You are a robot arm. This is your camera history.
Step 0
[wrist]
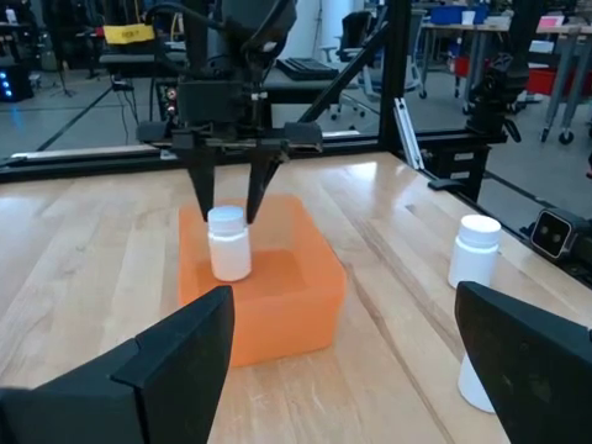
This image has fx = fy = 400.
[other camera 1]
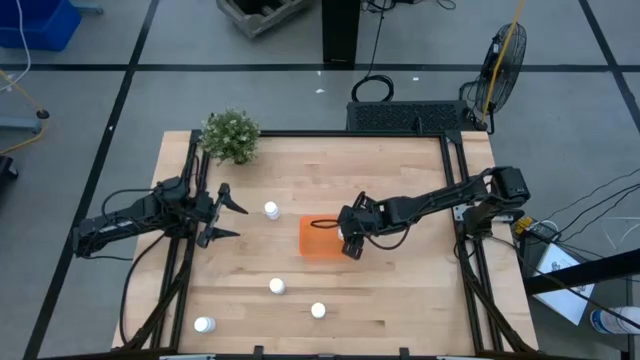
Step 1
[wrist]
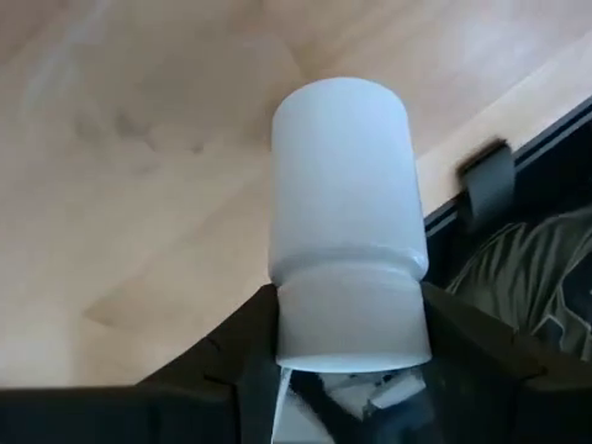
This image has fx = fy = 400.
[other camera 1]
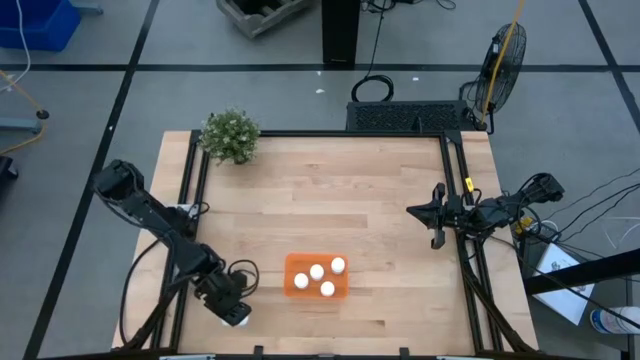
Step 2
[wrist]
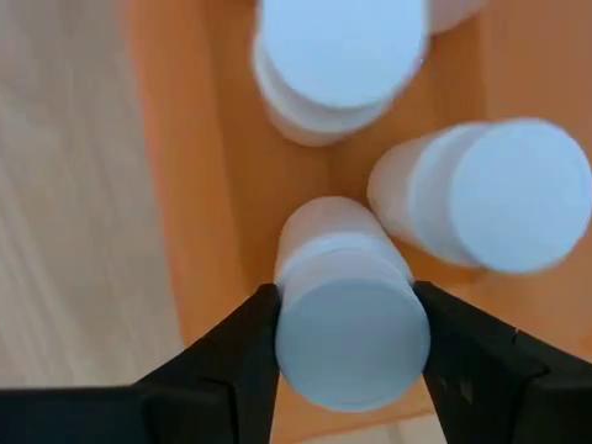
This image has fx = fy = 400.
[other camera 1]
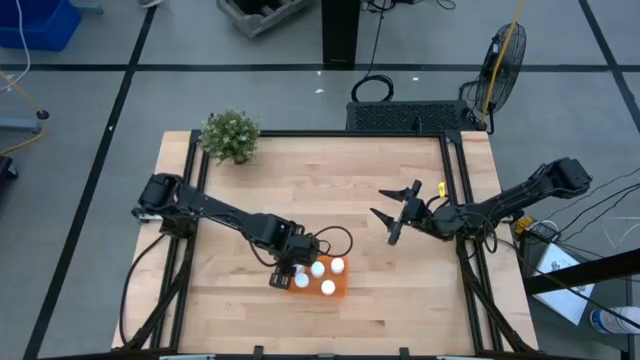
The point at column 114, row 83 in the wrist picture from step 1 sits ten centimetres from the camera.
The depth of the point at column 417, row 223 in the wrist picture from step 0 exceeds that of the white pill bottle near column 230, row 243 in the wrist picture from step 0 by fourteen centimetres.
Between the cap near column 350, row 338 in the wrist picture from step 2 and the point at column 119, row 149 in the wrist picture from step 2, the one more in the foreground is the cap near column 350, row 338 in the wrist picture from step 2.
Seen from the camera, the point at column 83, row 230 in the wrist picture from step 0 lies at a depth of fifty-one centimetres.
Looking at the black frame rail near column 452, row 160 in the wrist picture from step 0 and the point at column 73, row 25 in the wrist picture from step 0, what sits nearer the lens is the black frame rail near column 452, row 160 in the wrist picture from step 0.
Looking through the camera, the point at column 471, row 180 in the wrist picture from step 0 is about eighty-seven centimetres away.
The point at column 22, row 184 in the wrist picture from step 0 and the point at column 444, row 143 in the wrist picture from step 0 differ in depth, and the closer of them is the point at column 22, row 184 in the wrist picture from step 0.
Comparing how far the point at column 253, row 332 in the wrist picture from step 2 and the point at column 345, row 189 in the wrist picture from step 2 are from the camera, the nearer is the point at column 253, row 332 in the wrist picture from step 2.
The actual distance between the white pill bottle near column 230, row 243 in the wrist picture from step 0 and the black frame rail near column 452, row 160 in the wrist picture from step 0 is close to sixty-two centimetres.
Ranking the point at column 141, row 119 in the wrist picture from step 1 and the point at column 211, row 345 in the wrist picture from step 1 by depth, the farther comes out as the point at column 141, row 119 in the wrist picture from step 1.
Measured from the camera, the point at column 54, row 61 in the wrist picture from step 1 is nine centimetres away.
